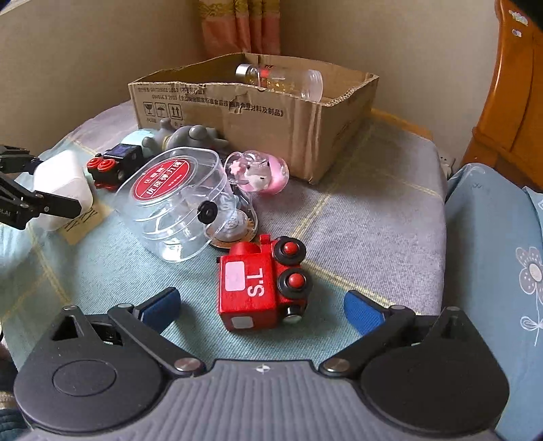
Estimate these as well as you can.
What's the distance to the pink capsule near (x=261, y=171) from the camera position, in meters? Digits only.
0.190
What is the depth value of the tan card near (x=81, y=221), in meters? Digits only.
0.195
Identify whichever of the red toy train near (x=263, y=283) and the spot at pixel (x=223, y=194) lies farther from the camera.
spot at pixel (x=223, y=194)
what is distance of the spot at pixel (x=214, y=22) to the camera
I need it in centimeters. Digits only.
55.2
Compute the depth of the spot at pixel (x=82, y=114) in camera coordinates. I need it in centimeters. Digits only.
49.0
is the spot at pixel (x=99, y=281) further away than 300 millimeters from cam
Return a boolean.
false
